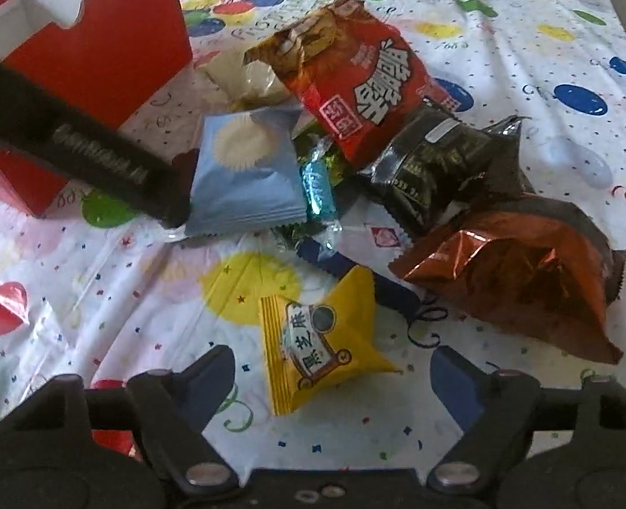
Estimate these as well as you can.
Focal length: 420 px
closer one? the point at (250, 503) / the point at (368, 365)
Answer: The point at (250, 503).
Can you tell how far the point at (303, 221) is from the camera? No need to be exact.
Answer: About 0.20 m.
I want to know how far the point at (350, 326) is from the camera. No need to be exact.
Answer: About 0.16 m.
